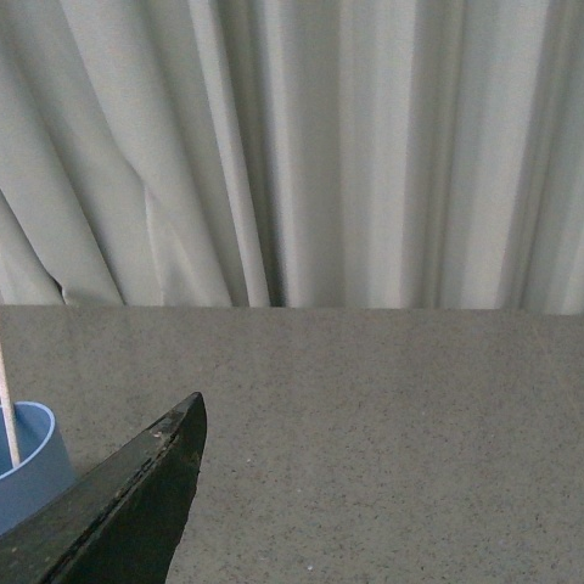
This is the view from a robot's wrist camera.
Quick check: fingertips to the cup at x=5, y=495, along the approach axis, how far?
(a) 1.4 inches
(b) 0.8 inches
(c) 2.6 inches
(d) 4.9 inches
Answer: d
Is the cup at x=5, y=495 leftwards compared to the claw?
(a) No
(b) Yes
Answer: b
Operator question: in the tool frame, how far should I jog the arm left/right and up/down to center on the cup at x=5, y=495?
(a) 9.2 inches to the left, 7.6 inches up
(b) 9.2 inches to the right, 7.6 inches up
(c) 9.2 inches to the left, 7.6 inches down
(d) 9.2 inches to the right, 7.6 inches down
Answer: c
